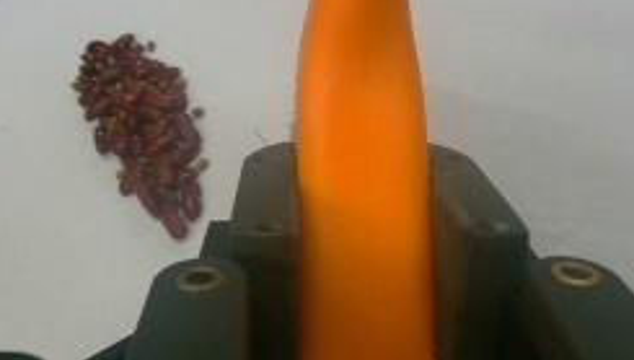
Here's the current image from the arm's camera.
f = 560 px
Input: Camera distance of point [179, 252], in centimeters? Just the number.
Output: 22
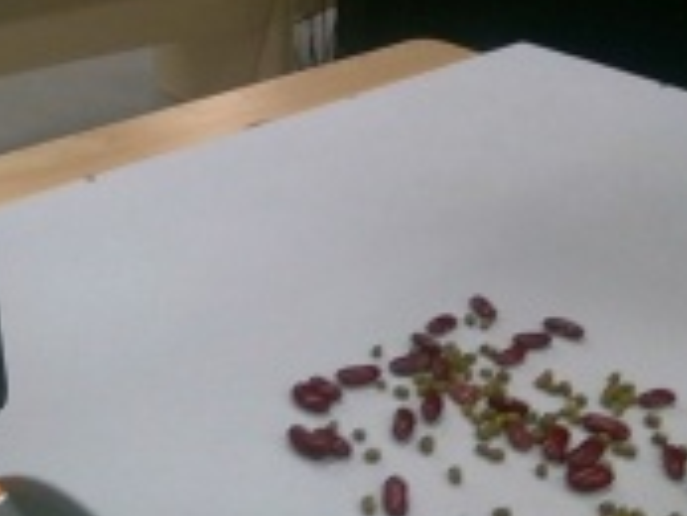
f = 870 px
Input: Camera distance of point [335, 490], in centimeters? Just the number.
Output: 28
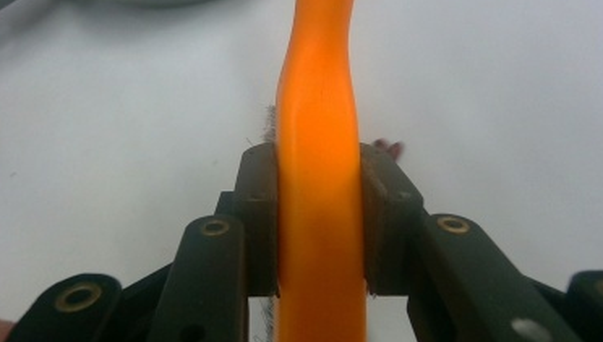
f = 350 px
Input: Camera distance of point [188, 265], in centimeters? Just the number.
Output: 6
